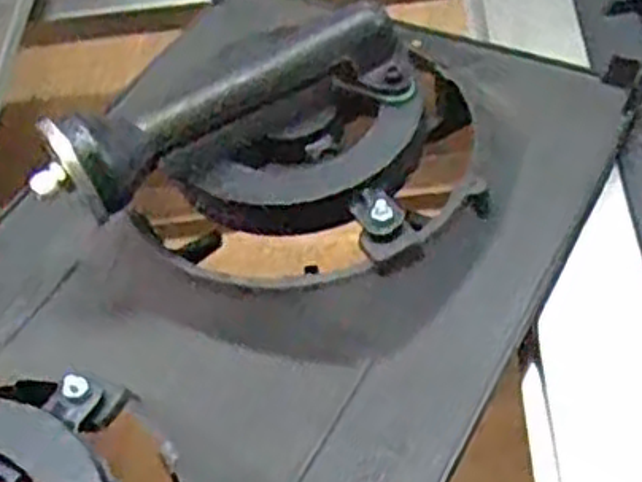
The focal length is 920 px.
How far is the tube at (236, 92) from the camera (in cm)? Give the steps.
Edge pixels: (28, 184), (395, 44)
Physical span ≈ 18.4 cm
Span in pixels = sqrt((395 - 28)^2 + (184 - 44)^2) = 393 px
Distance = focal length * physical span / span in pixels = 920 * 18.4 / 393 = 43.1 cm
